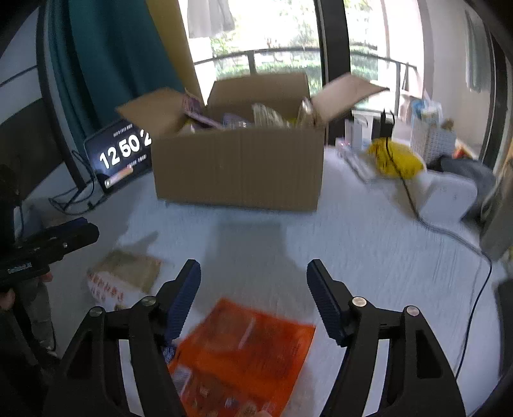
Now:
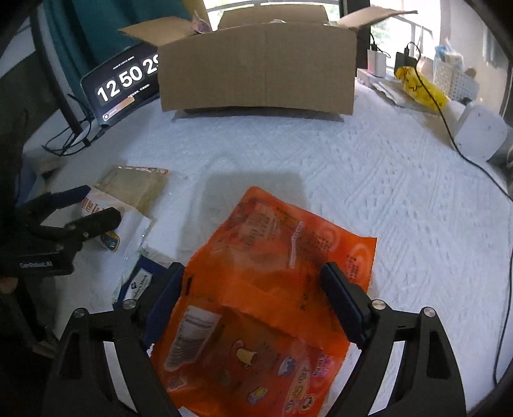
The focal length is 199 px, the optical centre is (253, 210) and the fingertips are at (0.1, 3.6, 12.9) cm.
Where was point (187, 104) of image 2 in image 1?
[177, 197]
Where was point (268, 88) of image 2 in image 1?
[244, 189]
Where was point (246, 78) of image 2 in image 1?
[225, 180]
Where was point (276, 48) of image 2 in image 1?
[250, 153]
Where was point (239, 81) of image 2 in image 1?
[220, 182]
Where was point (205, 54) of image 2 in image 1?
[190, 154]
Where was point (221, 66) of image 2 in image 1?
[204, 167]
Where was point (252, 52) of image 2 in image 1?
[230, 156]
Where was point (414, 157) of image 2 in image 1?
[372, 243]
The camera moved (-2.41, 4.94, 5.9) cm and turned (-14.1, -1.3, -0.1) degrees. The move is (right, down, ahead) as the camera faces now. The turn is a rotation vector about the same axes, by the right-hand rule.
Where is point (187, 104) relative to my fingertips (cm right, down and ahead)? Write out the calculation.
Same point in image 1: (177, 197)
Lens distortion: too large to triangulate
Depth by eye ≈ 23.4 cm
Right of the camera ≈ -9.1 cm
Down from the camera ≈ -14.6 cm
Offset = (right, down, depth) - fingertips = (-9.1, -14.6, 23.4) - (0.1, 3.6, 12.9) = (-9.2, -18.2, 10.5) cm
Is that point where the fingertips would close? no
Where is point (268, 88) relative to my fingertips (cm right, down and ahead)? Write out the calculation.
Same point in image 1: (244, 189)
Lens distortion: too large to triangulate
Depth by eye ≈ 20.0 cm
Right of the camera ≈ 1.8 cm
Down from the camera ≈ -14.3 cm
Offset = (right, down, depth) - fingertips = (1.8, -14.3, 20.0) - (0.1, 3.6, 12.9) = (1.7, -17.9, 7.1) cm
Is that point where the fingertips would close? no
